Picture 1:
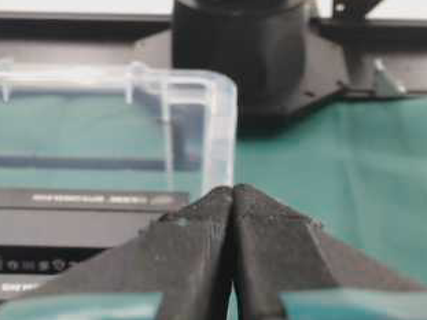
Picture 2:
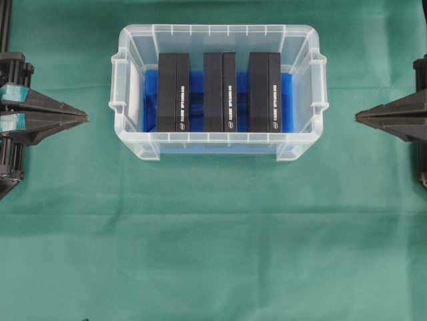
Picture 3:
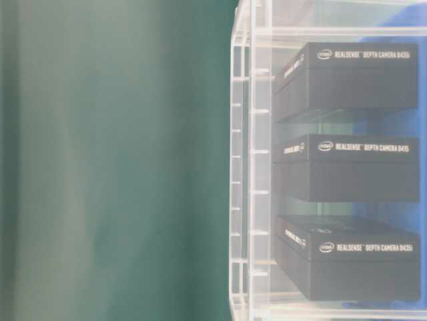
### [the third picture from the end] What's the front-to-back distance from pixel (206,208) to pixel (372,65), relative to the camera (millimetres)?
601mm.

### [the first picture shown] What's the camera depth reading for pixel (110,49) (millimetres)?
767mm.

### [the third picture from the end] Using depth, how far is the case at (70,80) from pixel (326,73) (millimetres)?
306mm.

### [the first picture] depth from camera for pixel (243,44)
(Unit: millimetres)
659mm.

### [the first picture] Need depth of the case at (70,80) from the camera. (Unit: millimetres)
458mm.

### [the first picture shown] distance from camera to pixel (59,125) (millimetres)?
472mm.

